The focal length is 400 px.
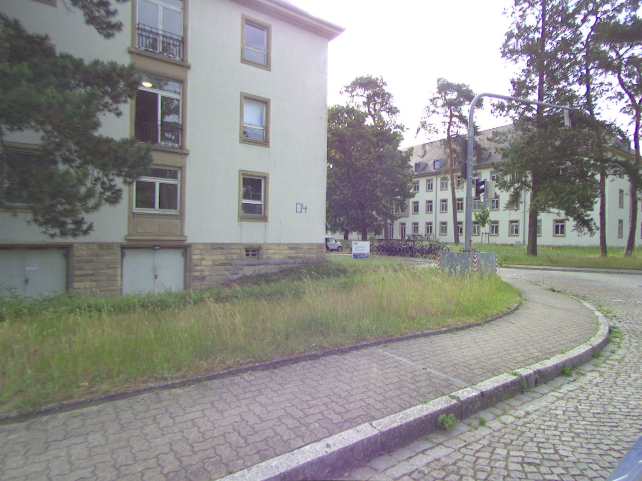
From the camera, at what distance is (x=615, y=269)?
20081 mm

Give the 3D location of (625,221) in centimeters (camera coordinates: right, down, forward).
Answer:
(3687, -216, 4688)

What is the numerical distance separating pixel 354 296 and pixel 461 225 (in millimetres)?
56697

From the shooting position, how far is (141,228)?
1592cm

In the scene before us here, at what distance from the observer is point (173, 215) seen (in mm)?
16577

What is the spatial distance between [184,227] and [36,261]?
5.11 metres

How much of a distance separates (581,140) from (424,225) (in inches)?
1699

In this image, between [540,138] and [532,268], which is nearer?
[532,268]

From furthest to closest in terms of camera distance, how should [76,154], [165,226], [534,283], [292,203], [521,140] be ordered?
[521,140]
[292,203]
[165,226]
[534,283]
[76,154]

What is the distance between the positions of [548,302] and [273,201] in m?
13.0

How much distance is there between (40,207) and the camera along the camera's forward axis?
9292 mm

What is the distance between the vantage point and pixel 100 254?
596 inches

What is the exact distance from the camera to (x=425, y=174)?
6602 centimetres

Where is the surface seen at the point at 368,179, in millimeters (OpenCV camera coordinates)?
(3875, -4808, 32262)

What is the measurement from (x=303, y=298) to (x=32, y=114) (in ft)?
17.8

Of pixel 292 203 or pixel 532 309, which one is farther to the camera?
pixel 292 203

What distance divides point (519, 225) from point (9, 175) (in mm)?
55599

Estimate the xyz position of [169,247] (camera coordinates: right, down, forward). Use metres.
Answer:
(-6.33, 0.28, 16.96)

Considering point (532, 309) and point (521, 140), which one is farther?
point (521, 140)

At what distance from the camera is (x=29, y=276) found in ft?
46.8

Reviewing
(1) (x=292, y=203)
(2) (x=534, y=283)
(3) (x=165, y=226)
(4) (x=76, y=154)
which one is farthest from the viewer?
(1) (x=292, y=203)

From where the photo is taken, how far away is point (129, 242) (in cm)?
1569

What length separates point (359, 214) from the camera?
35.8 m
